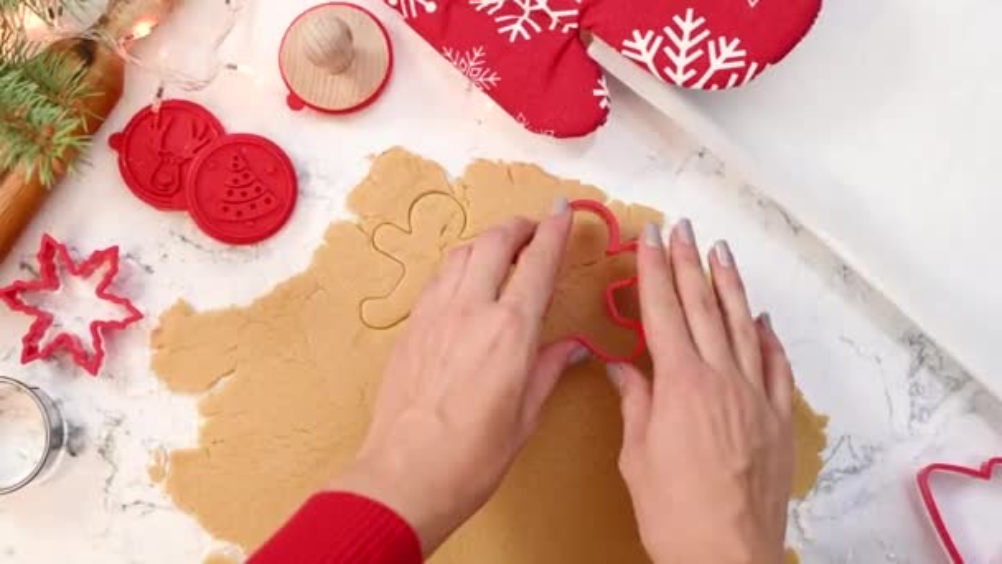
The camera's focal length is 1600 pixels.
Give me the range from the camera to the point at (607, 187). (in inches)
Answer: 39.2
How far do you reckon the wooden knob at (328, 42) is from the point at (165, 371) (inches)?
Answer: 8.7
What's the camera's distance to the wooden knob at (328, 42) (inches)?
Answer: 36.9
Estimate how far from the lens the point at (177, 299) is. (in inches)
Answer: 38.3
Distance of the point at (165, 371) from the lens (inches)?
Answer: 38.0
